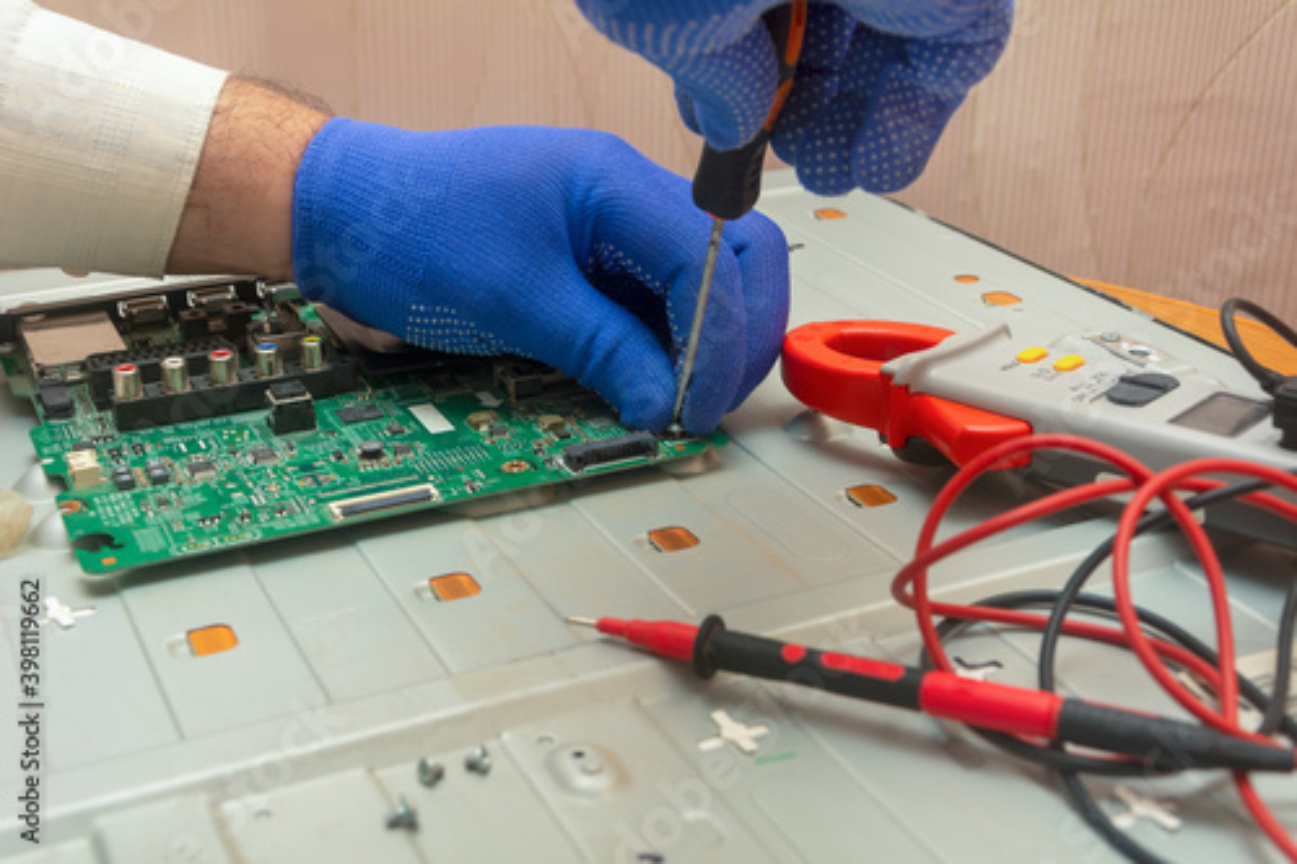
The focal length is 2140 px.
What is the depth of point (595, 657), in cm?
56.6
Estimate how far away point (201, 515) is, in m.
0.61
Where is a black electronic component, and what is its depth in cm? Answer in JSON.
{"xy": [226, 395], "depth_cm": 66.9}
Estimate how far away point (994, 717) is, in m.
0.53
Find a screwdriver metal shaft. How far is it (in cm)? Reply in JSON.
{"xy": [696, 325], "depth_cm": 66.5}
